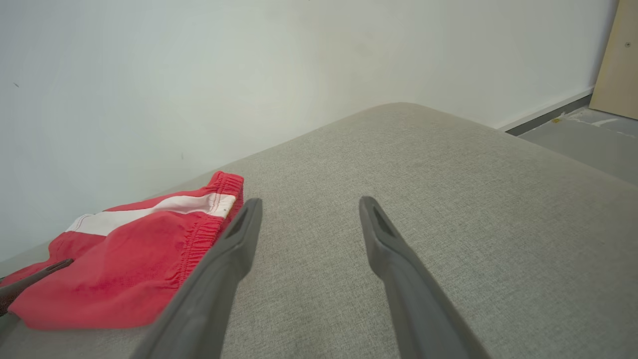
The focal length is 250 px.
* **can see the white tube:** No
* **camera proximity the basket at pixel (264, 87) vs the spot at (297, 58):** Basket not visible
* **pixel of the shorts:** (125, 269)
